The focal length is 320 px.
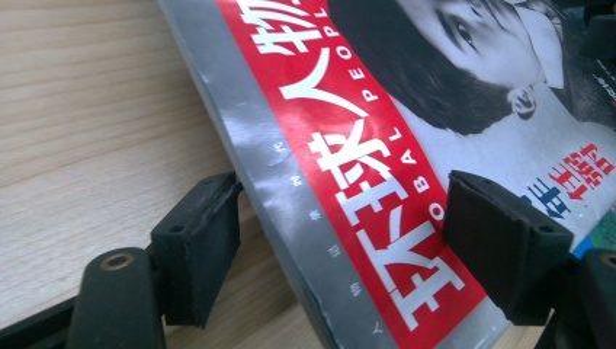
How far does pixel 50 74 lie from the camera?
0.415ft

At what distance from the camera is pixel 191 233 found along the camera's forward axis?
0.065m

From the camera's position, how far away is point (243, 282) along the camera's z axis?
0.124m

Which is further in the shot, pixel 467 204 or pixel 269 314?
pixel 269 314

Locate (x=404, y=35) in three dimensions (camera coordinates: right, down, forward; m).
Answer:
(0.041, -0.059, 0.133)

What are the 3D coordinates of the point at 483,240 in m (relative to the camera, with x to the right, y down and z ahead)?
(0.043, 0.016, 0.077)

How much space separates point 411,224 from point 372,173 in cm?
1.8

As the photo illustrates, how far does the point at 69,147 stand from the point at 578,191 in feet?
0.732

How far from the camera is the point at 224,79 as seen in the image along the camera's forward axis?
3.19 inches

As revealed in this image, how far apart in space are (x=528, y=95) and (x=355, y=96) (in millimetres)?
122

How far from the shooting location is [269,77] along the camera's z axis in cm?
8.7

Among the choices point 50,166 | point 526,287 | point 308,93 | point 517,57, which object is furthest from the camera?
point 517,57

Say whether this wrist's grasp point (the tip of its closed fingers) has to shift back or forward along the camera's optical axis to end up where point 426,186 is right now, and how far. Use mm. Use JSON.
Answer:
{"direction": "back", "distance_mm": 18}

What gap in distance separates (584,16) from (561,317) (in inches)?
10.94

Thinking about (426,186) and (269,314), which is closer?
(426,186)

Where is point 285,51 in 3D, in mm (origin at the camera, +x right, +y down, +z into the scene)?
(-7, -36, 93)

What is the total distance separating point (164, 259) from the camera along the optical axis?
64 mm

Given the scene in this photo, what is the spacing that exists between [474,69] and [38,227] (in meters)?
0.189

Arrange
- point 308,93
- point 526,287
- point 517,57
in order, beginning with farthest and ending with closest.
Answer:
point 517,57 → point 308,93 → point 526,287

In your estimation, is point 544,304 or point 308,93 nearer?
point 544,304

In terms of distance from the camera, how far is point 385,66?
114 millimetres

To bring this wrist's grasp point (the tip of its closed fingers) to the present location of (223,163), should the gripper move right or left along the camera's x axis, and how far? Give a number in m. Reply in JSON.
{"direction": "left", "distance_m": 0.048}

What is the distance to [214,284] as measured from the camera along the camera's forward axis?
77mm

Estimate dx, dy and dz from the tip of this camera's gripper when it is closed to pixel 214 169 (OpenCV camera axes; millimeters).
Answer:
(-51, -10, 25)

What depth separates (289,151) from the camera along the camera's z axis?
0.263ft

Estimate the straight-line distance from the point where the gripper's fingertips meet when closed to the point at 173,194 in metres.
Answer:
0.066

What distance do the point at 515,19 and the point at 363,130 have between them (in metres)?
0.167
